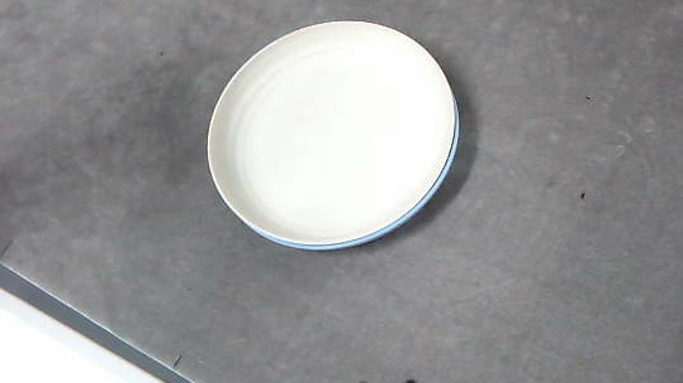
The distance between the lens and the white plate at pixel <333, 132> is 18.8 in.
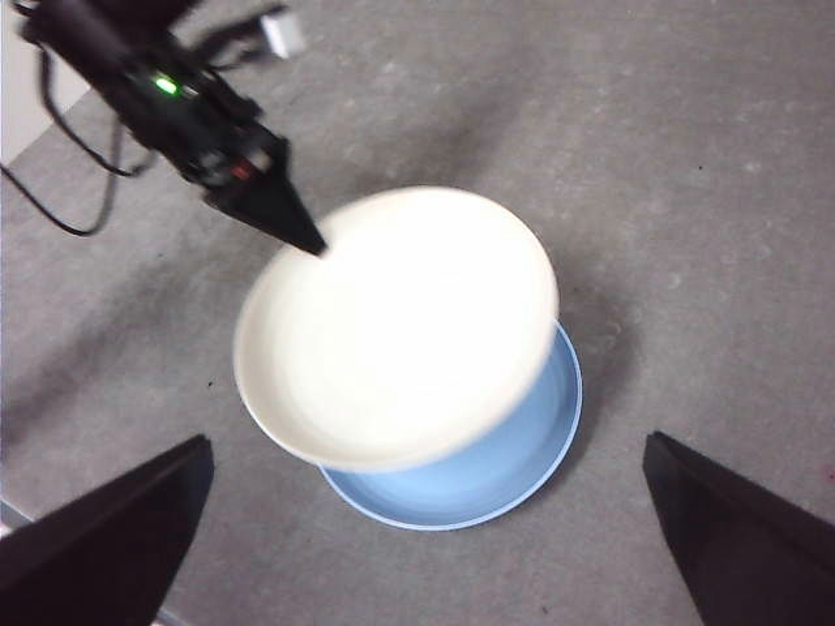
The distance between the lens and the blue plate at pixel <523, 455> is 15.9 in.
